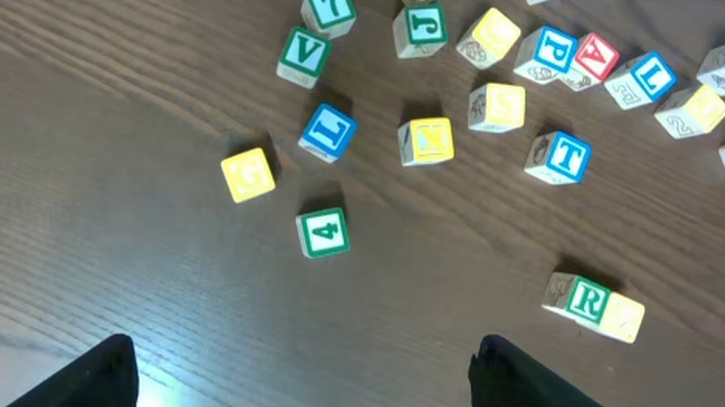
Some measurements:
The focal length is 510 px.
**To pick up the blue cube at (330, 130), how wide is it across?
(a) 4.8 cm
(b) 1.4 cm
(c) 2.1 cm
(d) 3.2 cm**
d

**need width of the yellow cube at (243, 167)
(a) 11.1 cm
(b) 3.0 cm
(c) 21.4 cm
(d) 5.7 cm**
b

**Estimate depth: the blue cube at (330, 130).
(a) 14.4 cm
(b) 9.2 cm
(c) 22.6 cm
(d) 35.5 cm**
d

